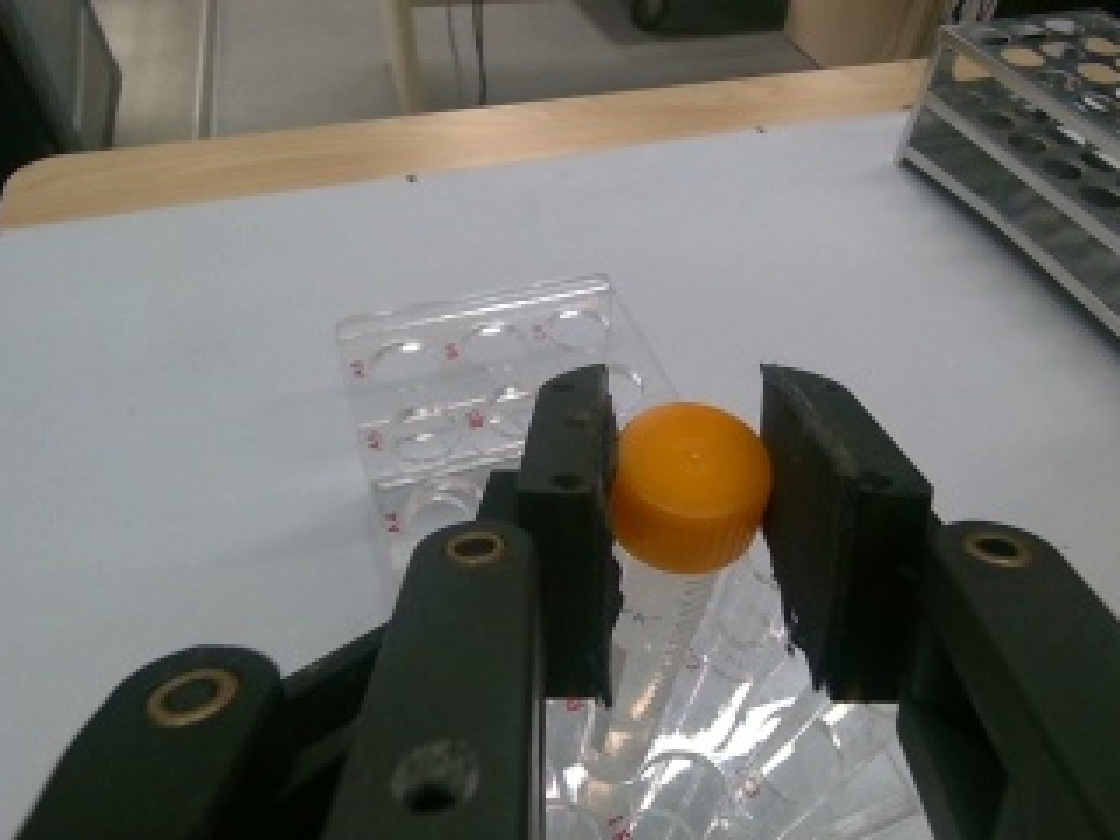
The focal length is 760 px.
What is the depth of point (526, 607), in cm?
6.4
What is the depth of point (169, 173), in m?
0.40
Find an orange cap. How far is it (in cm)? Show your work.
Position in the image: (694, 470)
Opposite edges: (691, 404), (691, 572)
Span in pixels = 572 - 404 = 168 px
Actual span ≈ 2.2 cm
Depth = focal length × actual span / span in pixels = 760 × 2.2 / 168 = 10.0 cm
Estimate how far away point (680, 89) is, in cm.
50.4
